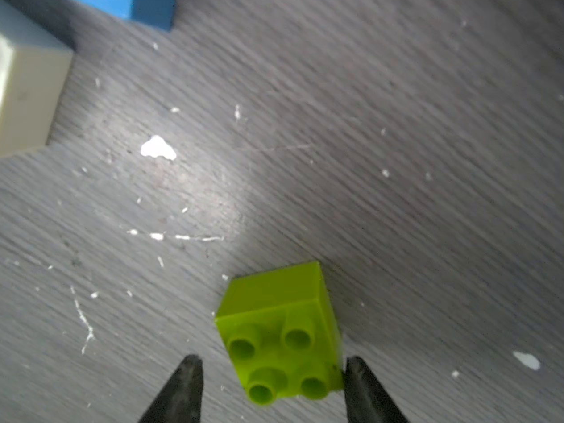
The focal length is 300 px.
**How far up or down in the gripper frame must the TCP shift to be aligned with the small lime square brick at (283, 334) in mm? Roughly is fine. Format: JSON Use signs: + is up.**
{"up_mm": 22}

